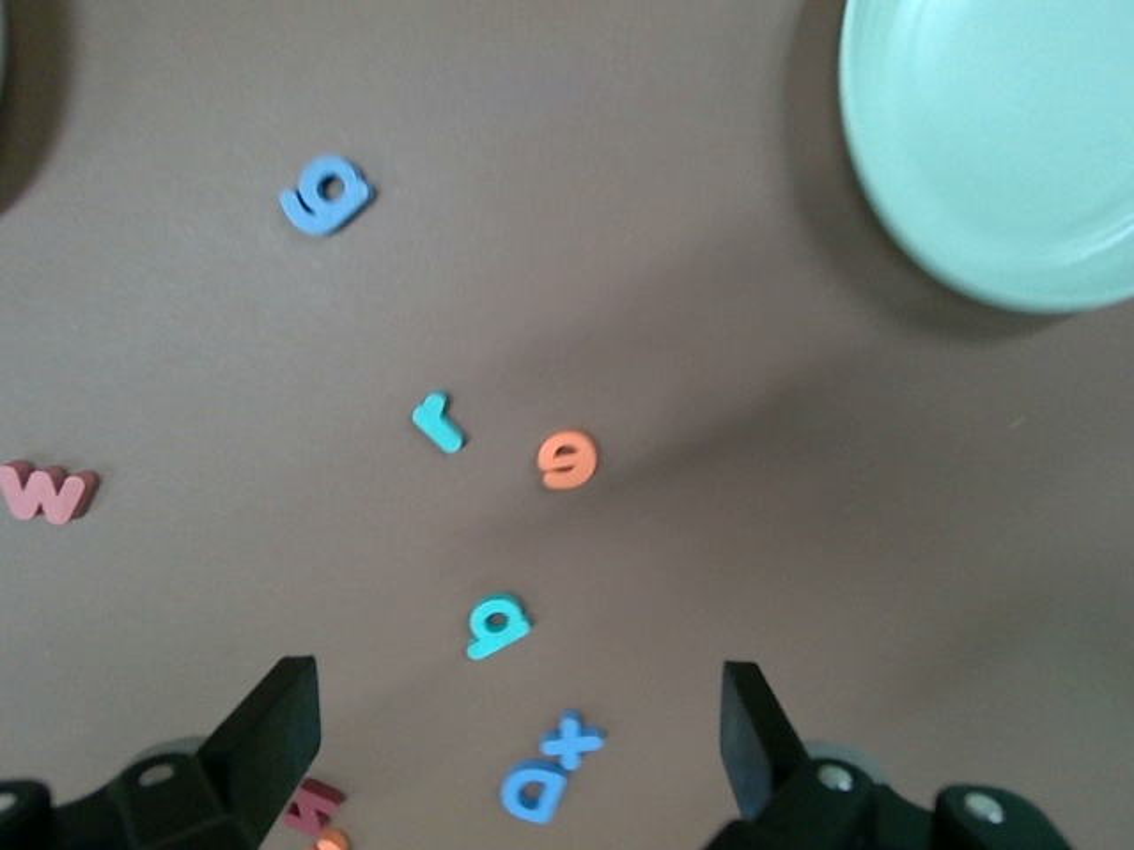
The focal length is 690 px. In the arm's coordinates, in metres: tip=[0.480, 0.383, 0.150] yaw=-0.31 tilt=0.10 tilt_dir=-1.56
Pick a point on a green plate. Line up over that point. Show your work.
Green plate: at (1001, 144)
Spot straight below the gripper: (534, 488)
Gap right in the image ≈ 0.198 m
Gap up in the image ≈ 0.148 m
Image right, in the arm's axes = (cos(yaw), sin(yaw)) = (cos(-0.31), sin(-0.31)) = (0.952, -0.305)
Image up, in the arm's axes = (-sin(yaw), cos(yaw)) = (0.305, 0.952)
Move = gap right * image right + gap up * image up = 0.198 * (0.952, -0.305) + 0.148 * (0.305, 0.952) = (0.234, 0.081) m
Target = tip + move = (0.480, 0.383) + (0.234, 0.081) = (0.714, 0.464) m
Length of the move = sqrt(0.234^2 + 0.081^2) = 0.248 m
Lined up before the move (within 0.02 m)? 0.248 >= 0.02, so no
